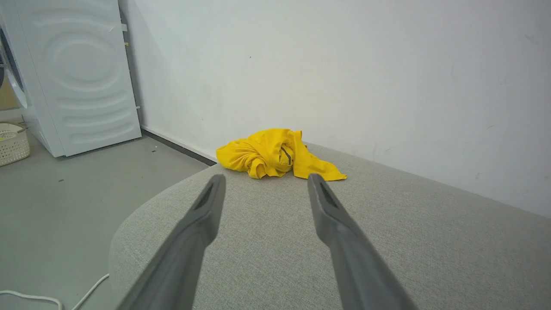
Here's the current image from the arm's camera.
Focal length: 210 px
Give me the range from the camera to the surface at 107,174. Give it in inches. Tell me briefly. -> About 42.8 inches from the camera.
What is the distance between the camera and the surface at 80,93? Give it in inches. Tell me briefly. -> It's roughly 43.6 inches from the lens.
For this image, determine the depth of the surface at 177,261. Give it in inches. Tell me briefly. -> It's roughly 2.4 inches from the lens.
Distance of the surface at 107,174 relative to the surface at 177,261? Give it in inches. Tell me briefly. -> Roughly 52.3 inches in a straight line.
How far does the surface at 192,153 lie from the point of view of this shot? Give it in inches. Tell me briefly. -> I'd estimate 51.3 inches.
